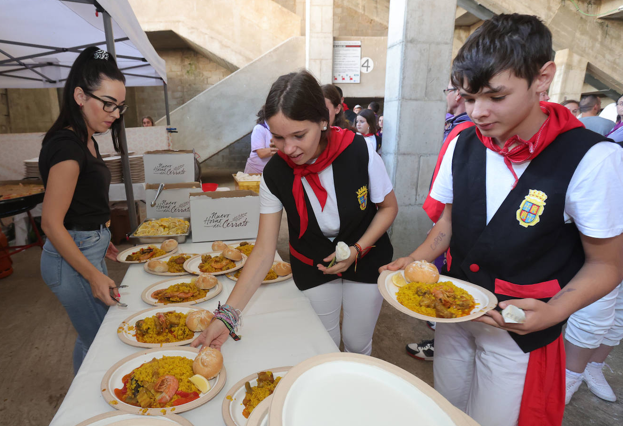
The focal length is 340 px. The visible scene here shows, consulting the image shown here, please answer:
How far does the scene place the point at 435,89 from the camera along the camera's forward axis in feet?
12.9

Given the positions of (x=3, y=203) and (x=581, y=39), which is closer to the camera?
(x=3, y=203)

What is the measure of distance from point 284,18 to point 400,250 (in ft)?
26.6

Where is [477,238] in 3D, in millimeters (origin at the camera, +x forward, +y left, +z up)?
(1221, -594, -90)

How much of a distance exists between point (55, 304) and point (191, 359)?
3.28 m

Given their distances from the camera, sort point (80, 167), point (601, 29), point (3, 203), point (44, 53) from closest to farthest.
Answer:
point (80, 167), point (3, 203), point (44, 53), point (601, 29)

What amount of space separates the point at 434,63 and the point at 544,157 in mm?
3281

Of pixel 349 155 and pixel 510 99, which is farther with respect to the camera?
pixel 349 155

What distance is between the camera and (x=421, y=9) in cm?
372

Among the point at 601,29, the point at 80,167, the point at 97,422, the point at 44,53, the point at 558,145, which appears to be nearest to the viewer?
the point at 97,422

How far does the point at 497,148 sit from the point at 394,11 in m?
3.52

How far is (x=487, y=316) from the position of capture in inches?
40.0

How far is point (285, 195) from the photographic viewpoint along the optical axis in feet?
5.15

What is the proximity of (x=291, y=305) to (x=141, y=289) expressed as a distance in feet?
2.49

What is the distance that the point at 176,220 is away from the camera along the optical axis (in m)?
2.57

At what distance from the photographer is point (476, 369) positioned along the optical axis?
1.29 metres

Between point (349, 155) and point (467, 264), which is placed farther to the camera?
point (349, 155)

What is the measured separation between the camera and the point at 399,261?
1.49 meters

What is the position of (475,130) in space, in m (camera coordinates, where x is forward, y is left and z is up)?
(1.28, -0.62, 0.31)

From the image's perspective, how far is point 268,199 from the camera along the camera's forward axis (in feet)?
5.17

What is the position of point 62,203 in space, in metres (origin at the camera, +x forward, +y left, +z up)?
(1.45, 1.06, 0.04)

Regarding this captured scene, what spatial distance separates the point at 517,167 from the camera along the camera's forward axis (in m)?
1.15

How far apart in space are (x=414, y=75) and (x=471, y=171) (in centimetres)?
303
